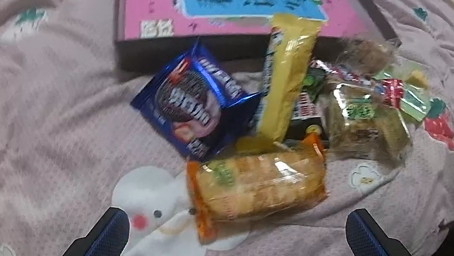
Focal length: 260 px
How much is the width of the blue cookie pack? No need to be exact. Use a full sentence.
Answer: Width-wise, the blue cookie pack comes in at 7 centimeters.
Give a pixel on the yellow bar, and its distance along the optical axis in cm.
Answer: (286, 83), 18 centimeters
